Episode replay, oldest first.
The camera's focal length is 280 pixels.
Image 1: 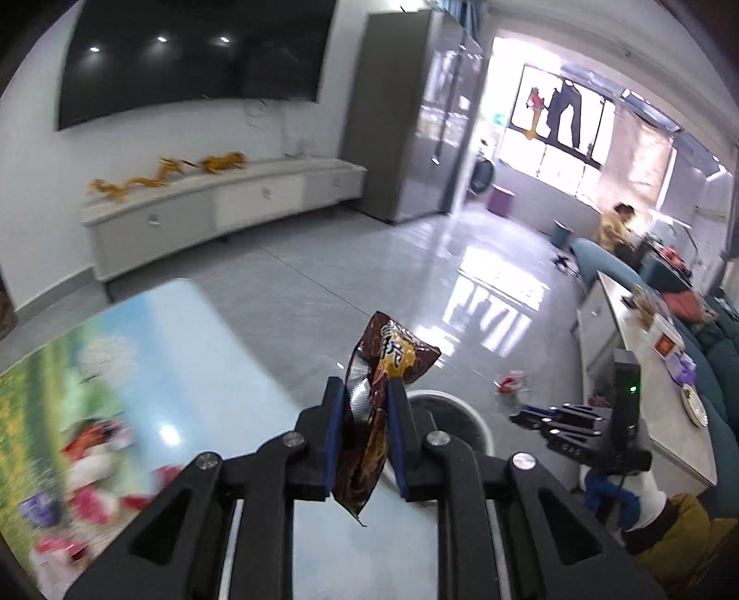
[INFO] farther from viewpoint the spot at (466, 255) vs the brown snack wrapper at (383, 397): the spot at (466, 255)
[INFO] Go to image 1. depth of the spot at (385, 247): 1.75 m
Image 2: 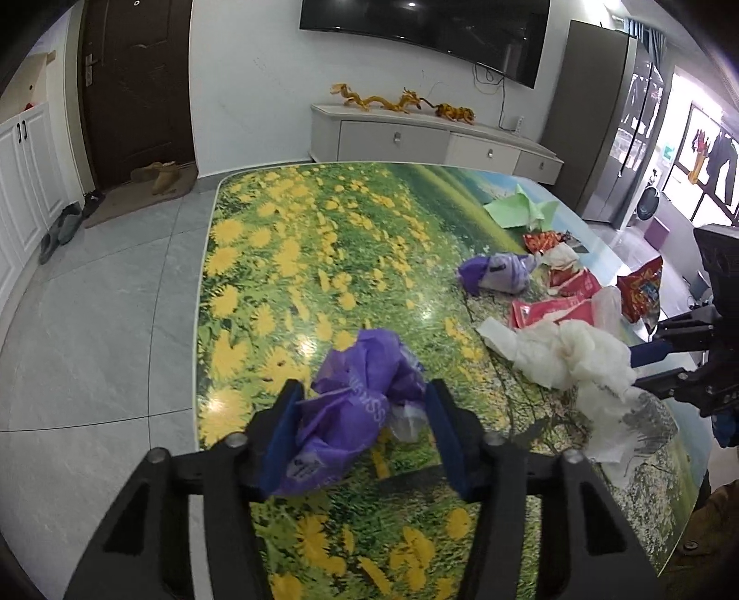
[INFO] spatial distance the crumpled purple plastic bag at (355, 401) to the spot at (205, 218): 1.26 m
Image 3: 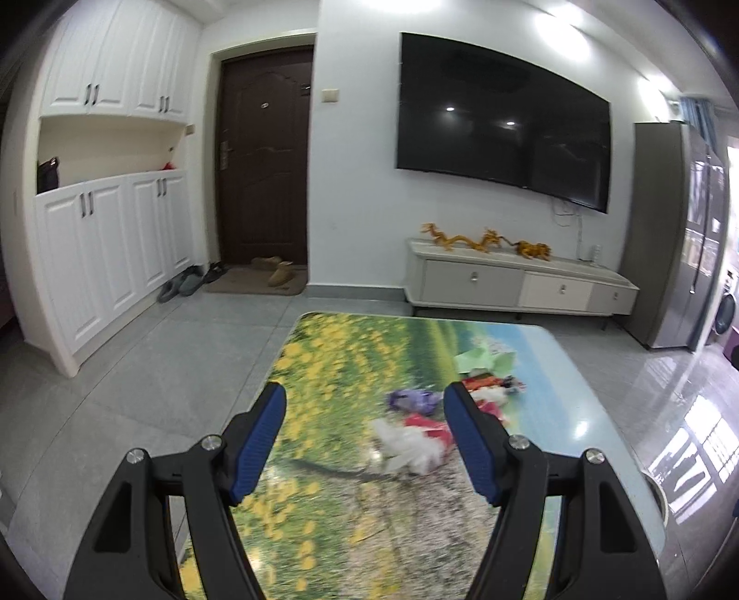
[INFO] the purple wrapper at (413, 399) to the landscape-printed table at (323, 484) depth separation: 0.09 m
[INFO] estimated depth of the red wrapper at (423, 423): 0.32 m
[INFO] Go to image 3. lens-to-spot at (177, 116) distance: 1.42 m
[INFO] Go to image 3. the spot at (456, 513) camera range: 0.23 m
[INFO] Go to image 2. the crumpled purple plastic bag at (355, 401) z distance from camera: 0.10 m
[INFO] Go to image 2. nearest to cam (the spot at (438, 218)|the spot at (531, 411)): the spot at (531, 411)
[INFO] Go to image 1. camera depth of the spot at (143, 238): 0.92 m
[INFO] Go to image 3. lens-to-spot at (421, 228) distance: 1.45 m
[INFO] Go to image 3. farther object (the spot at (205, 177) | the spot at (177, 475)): the spot at (205, 177)
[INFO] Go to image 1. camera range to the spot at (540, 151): 2.88 m
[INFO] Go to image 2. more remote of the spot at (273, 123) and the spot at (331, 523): the spot at (273, 123)
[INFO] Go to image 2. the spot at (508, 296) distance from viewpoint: 0.22 m
